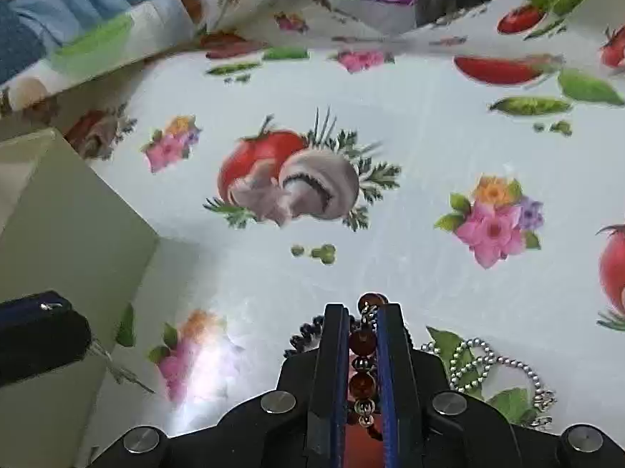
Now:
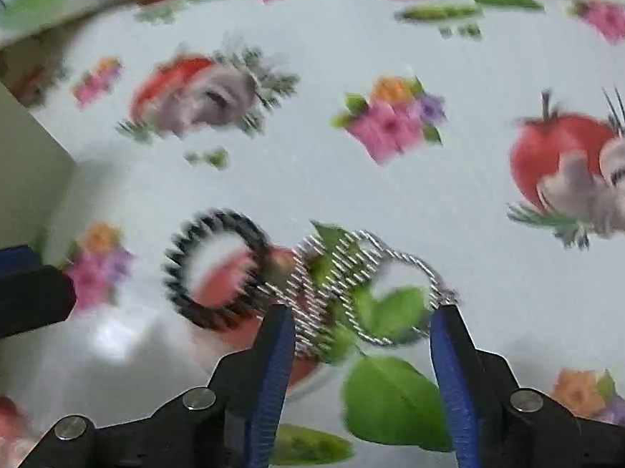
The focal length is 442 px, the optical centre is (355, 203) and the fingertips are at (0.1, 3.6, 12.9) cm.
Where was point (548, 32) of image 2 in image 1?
out of view
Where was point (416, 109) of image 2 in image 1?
[516, 214]
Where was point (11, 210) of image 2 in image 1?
[92, 282]
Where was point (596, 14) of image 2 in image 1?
out of view
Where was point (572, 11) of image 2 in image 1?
out of view
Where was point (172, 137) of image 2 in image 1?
[271, 224]
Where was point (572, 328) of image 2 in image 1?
out of view
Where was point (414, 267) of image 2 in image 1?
[518, 370]
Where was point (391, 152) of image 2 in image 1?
[496, 257]
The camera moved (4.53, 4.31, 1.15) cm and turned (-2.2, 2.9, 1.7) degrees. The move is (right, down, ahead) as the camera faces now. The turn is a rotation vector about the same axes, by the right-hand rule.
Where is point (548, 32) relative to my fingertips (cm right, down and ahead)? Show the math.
Same point in image 1: out of view, so can't triangulate
Estimated depth ≈ 23.5 cm
Right of the camera ≈ 11.6 cm
Down from the camera ≈ -10.4 cm
Offset = (right, down, depth) − fingertips = (11.6, -10.4, 23.5) − (0.1, 3.6, 12.9) = (11.5, -14.0, 10.6) cm
Between the fingers? no
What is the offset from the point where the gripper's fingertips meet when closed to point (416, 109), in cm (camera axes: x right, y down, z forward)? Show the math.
Same point in image 1: (516, 214)
Lens distortion: small
Corrected for the turn = (516, 214) rotated by (2.2, -2.9, -1.7) degrees = (491, 193)
Disparity in y = 193 − 109 = 84 px
Pixels from centre = 193 − 203 = -10 px
Depth = (focal length × move down − pixels from centre × move ahead) / disparity = (442 × 4.31 − (-10) × 1.15) / 84 = (1905.02 − (-11.5)) / 84 = 1916.52 / 84 = 22.8 cm
Right of the camera = (x − centre x) × depth / focal length = (416 − 355) × 22.8 / 442 = 3.1 cm
Down from the camera = (y − centre y) × depth / focal length = (109 − 203) × 22.8 / 442 = -4.8 cm
Offset = (right, down, depth) − fingertips = (3.1, -4.8, 22.8) − (0.1, 3.6, 12.9) = (3.0, -8.4, 9.9) cm
Between the fingers? no
